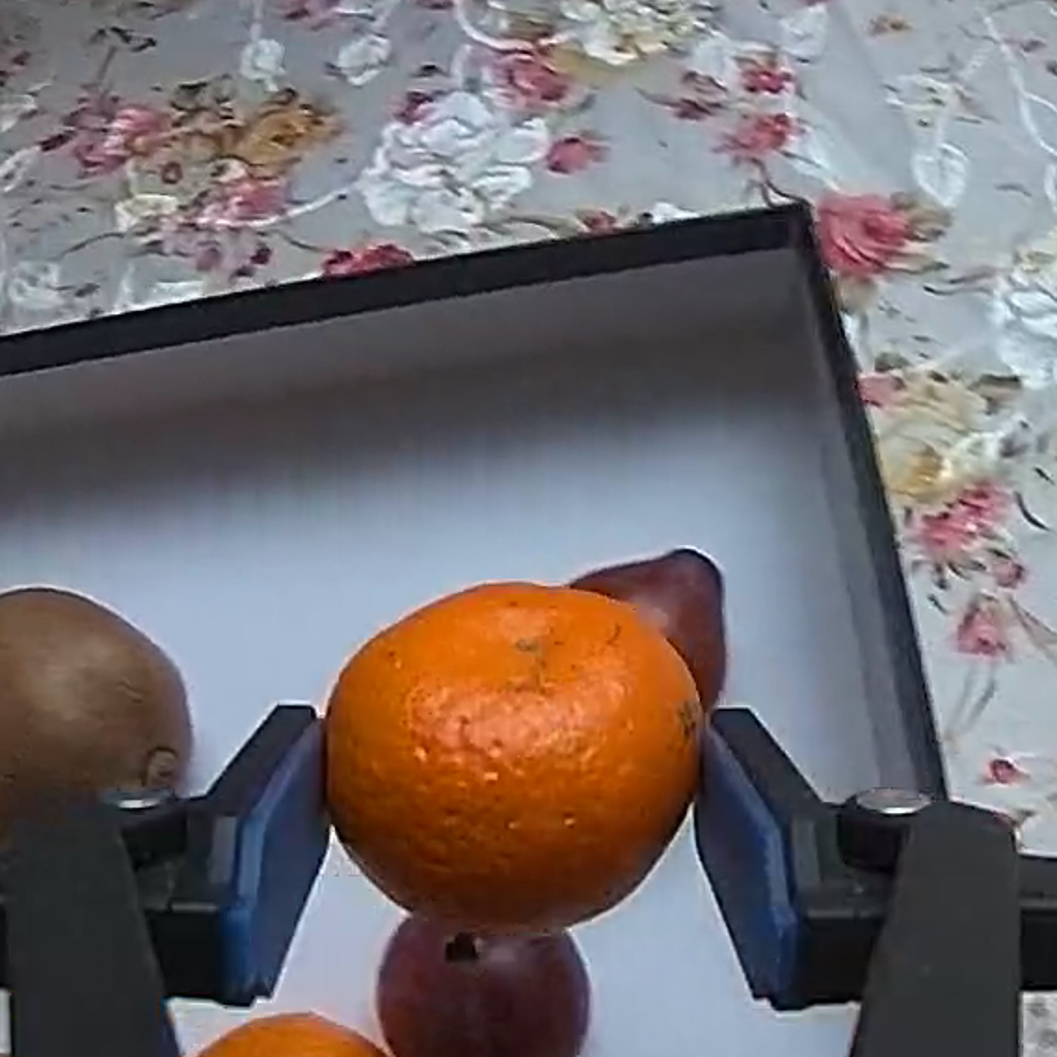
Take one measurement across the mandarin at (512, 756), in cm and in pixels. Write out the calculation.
True size ≈ 3.4 cm
Edge pixels: (506, 932), (519, 582)
Apparent size = √((519 − 506)² + (932 − 582)²) = 350 px
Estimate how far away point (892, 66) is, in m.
0.32
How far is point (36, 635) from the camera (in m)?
0.23
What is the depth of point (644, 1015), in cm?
22.6
